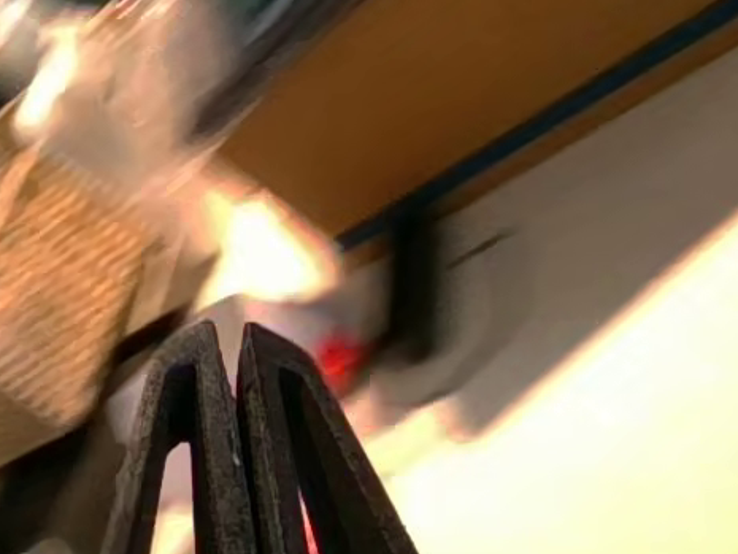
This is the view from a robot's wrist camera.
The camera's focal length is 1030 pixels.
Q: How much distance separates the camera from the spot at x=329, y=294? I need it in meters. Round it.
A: about 0.63 m
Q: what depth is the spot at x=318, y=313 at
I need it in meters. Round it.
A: about 0.62 m
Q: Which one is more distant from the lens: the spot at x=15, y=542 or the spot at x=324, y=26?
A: the spot at x=15, y=542
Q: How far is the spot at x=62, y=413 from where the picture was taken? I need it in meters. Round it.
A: about 0.79 m
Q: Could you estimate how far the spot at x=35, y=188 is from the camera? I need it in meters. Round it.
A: about 0.84 m
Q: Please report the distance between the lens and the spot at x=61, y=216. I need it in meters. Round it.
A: about 0.85 m
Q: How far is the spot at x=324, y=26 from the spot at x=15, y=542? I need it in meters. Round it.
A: about 0.48 m
